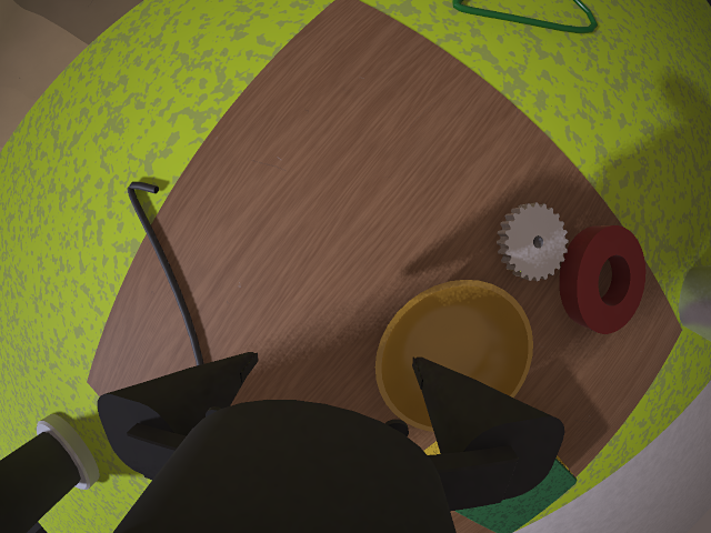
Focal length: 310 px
Where is the gear seen at (522, 237) vertically relative to where my hand is pointing, in the wrist camera image?
Answer: Up by 5.1 centimetres
Where is the roll of tape seen at (587, 272) vertically relative to where my hand is pointing, in the wrist camera image?
Answer: Up by 3.3 centimetres
Where is the point at (431, 448) vertically relative to where my hand is pointing, in the wrist camera image?
Answer: Down by 8.3 centimetres
Where is the point at (686, 209) vertically relative to where my hand is pointing, in the wrist camera image?
Answer: Up by 8.4 centimetres
Where is the point at (373, 167) vertically relative to where my hand is pointing, in the wrist camera image?
Answer: Up by 8.7 centimetres
What is the remaining forward travel for the fingers to reach the roll of tape seen at (587, 272)?
Answer: Approximately 2.7 centimetres
